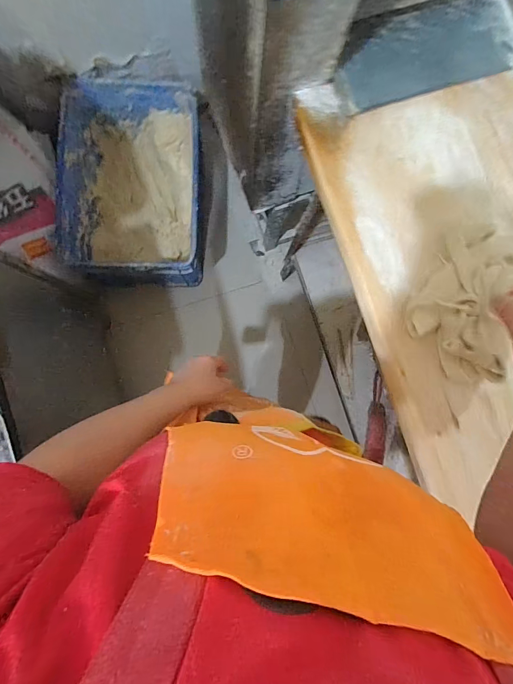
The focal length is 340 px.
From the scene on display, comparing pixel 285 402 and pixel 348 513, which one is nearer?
pixel 348 513

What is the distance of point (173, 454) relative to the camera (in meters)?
0.250

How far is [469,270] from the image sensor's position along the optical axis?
0.541 meters

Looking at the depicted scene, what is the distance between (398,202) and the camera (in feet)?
1.877

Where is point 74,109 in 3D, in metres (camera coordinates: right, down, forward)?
(-0.580, -0.741, 1.097)

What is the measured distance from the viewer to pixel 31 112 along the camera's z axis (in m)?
1.103

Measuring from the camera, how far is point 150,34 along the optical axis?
0.999 meters

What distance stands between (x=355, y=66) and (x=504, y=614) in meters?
0.719

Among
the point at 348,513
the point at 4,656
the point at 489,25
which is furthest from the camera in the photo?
the point at 489,25

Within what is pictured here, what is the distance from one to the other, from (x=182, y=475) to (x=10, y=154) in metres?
1.324

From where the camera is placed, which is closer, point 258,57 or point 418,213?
point 258,57

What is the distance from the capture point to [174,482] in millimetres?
226

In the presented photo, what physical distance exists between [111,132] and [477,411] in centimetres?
144.3

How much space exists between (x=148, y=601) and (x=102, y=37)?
4.437 feet

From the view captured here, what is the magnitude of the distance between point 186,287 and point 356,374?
2.287 ft

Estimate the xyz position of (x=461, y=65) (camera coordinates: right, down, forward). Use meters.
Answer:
(0.337, -0.453, 0.564)

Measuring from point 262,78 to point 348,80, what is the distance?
159mm

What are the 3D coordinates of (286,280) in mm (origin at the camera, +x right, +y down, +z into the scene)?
(114, -235, 1316)

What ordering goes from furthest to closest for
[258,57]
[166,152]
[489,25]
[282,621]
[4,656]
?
[166,152] > [489,25] > [258,57] > [282,621] > [4,656]

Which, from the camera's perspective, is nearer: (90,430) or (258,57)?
(90,430)

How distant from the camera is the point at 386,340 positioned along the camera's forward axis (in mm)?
562

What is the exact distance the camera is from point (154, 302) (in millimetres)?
1300

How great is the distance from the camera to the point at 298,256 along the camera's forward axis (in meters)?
1.071
